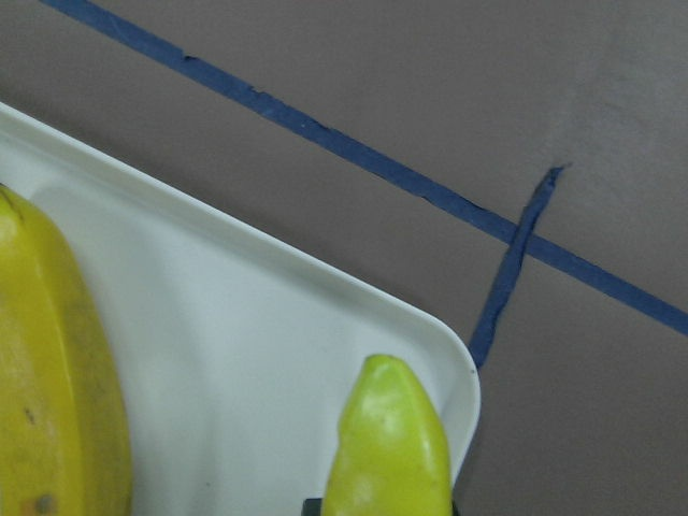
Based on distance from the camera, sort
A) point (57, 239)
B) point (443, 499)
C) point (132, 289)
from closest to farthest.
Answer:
point (443, 499) < point (57, 239) < point (132, 289)

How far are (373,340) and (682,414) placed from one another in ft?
0.481

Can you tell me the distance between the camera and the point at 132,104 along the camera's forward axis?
0.204m

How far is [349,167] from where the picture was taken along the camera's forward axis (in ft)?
0.705

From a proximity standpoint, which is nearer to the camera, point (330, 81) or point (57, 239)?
point (57, 239)

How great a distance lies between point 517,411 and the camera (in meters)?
0.214

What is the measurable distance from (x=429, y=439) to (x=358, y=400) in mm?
20

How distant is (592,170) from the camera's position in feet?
0.758

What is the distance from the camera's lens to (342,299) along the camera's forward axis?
204 mm

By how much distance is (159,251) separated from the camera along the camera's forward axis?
19.8cm

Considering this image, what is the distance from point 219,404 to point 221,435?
1.2 centimetres

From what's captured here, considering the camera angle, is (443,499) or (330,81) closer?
(443,499)

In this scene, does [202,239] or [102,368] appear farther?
[202,239]

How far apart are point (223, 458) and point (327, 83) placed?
0.526ft

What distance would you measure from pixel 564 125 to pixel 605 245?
59 millimetres

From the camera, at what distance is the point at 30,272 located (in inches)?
6.39

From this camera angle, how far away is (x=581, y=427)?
0.712 ft

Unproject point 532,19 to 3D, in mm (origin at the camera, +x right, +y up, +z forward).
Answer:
(89, 114, 235)

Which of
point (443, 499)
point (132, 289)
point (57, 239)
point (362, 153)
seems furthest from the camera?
point (362, 153)

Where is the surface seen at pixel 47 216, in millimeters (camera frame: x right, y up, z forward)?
(-115, 17, 193)

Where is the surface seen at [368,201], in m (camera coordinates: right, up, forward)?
(0.010, 0.025, 0.214)

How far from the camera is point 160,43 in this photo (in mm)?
209

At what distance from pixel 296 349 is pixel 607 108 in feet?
0.602
